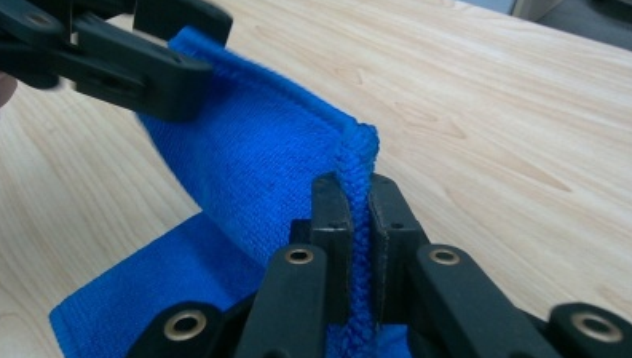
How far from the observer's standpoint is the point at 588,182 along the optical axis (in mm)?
214

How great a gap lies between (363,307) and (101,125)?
0.953 feet

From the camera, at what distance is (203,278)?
189mm

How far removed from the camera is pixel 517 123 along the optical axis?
0.252 m

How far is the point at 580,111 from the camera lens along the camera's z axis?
25.6cm

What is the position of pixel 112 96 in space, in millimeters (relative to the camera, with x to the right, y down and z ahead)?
(-54, -22, 92)

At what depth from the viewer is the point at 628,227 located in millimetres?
193

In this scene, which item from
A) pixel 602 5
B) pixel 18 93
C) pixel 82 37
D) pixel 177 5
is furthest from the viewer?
pixel 602 5

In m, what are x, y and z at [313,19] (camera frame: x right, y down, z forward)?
(-0.002, -0.173, 0.377)

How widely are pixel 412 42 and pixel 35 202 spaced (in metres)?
0.336

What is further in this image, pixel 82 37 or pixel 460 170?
pixel 460 170

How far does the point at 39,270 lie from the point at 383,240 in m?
0.225

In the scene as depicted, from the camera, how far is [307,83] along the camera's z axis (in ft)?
0.993

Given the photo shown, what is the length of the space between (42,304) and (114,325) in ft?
0.179

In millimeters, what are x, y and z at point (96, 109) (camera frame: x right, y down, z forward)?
(-192, -61, 304)

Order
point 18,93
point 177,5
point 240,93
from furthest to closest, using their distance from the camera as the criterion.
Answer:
point 18,93 > point 177,5 > point 240,93

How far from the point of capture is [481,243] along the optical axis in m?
0.194

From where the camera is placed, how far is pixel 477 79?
290mm

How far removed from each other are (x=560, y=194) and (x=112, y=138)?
12.72 inches

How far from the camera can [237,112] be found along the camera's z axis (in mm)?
118

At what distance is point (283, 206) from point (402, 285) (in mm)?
42

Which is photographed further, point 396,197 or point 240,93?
point 240,93

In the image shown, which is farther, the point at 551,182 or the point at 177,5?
the point at 551,182
